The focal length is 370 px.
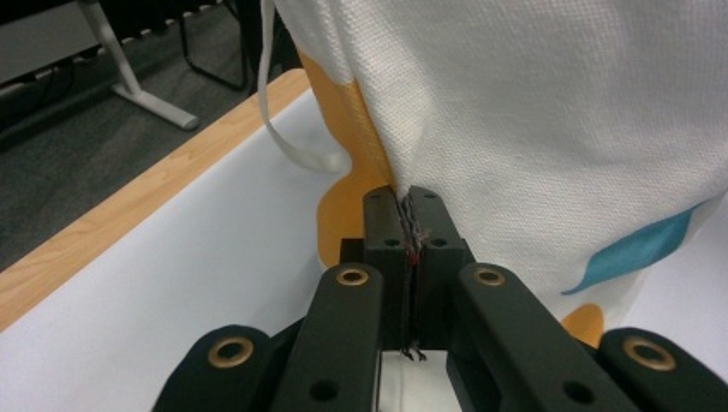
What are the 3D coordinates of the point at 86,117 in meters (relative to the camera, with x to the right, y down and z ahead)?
(-1.126, -0.361, 1.499)

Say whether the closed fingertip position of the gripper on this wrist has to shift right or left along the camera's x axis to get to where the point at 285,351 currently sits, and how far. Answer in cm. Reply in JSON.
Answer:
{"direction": "left", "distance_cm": 2.3}

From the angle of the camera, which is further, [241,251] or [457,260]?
[241,251]

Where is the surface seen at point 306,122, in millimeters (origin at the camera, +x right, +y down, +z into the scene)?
(-69, -100, 447)

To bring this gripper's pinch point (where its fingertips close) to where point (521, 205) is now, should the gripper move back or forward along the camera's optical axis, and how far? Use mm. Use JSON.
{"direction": "forward", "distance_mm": 26}

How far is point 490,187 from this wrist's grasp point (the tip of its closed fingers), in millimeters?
46

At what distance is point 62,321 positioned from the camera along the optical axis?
276 millimetres

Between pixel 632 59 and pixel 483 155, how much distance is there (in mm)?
55

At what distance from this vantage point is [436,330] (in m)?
0.084

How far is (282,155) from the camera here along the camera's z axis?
40.4cm

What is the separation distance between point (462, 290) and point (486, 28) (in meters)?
0.068

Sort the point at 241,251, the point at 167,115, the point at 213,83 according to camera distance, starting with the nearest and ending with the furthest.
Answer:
the point at 241,251, the point at 167,115, the point at 213,83

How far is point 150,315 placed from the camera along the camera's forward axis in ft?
0.922

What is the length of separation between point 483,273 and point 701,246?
1.216 ft

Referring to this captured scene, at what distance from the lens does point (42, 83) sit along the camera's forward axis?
64.31 inches

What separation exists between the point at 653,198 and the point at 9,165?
5.913ft

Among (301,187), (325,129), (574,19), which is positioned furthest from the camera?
(325,129)

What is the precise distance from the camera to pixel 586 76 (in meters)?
0.122

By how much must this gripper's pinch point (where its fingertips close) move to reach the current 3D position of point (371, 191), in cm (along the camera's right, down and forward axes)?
(-0.7, -1.2, 0.4)

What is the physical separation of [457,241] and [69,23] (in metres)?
1.790

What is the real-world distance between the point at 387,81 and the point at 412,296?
5.6cm

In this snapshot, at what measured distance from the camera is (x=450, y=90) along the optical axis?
0.115 m

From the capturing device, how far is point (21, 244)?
1.088 meters

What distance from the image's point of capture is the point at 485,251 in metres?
0.148

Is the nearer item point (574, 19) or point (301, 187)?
point (574, 19)

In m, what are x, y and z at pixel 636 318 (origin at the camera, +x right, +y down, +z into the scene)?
(0.206, 0.085, 0.280)

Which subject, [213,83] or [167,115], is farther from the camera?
[213,83]
